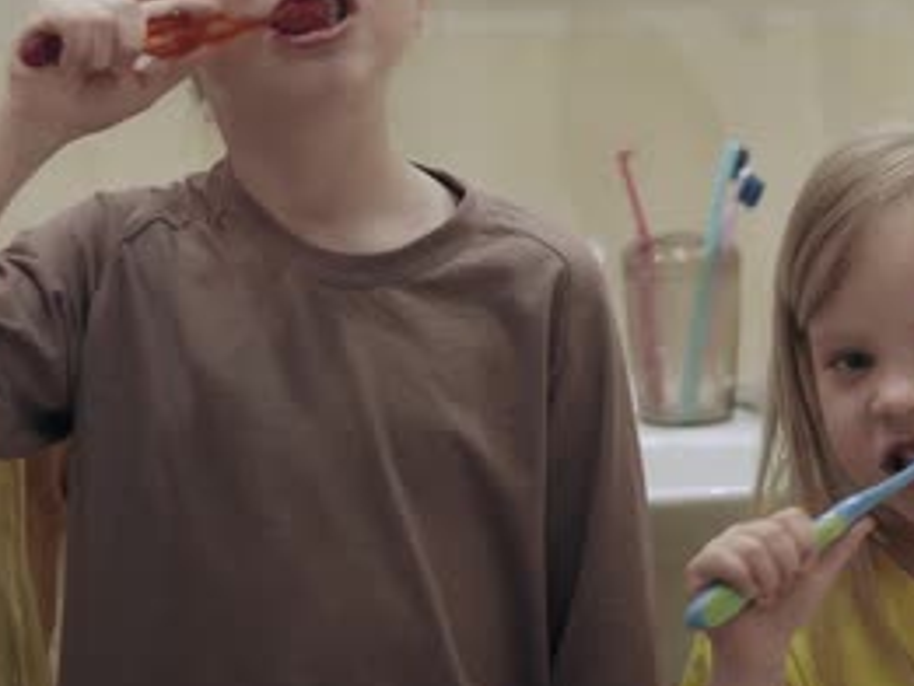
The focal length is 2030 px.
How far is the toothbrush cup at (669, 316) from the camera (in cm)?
153.0
